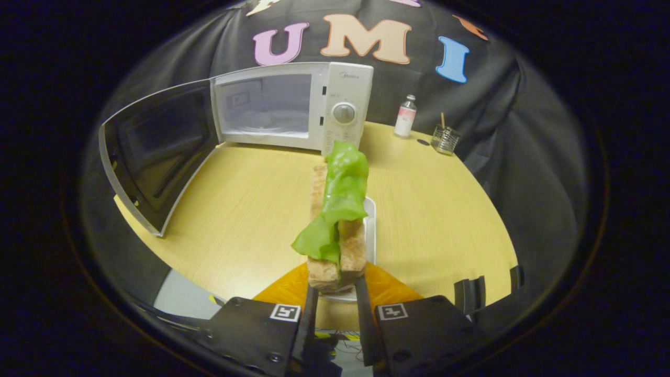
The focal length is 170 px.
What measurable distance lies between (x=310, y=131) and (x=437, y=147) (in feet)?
1.553

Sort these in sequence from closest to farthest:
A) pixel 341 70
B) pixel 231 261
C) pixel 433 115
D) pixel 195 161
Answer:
pixel 231 261 < pixel 341 70 < pixel 195 161 < pixel 433 115

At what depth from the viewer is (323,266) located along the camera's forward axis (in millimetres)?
93

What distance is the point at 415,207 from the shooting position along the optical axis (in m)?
0.297

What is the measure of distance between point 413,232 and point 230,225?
11.80 inches

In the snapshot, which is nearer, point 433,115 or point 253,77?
point 253,77

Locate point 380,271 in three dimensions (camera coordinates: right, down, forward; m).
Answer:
(0.033, 0.068, 0.110)

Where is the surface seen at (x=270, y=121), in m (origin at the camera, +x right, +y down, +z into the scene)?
(-0.171, -0.209, 0.374)

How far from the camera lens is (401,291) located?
79 mm

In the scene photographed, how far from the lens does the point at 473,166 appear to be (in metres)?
0.687

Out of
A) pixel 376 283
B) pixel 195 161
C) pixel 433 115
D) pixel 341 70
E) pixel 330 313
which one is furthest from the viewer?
pixel 433 115

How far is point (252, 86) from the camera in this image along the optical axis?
29.4cm

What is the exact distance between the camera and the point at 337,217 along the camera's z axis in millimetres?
94

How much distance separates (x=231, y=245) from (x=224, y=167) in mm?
231

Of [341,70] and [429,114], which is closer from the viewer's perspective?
[341,70]

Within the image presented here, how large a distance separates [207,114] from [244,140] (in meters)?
0.146

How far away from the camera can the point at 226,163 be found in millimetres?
341

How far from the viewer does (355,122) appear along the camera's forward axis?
0.296 m

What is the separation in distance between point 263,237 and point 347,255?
0.553ft

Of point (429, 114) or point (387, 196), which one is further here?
point (429, 114)

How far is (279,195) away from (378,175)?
21.6 centimetres

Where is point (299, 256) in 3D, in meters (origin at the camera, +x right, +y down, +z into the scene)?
(-0.050, 0.097, 0.203)

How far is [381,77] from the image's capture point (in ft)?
1.655
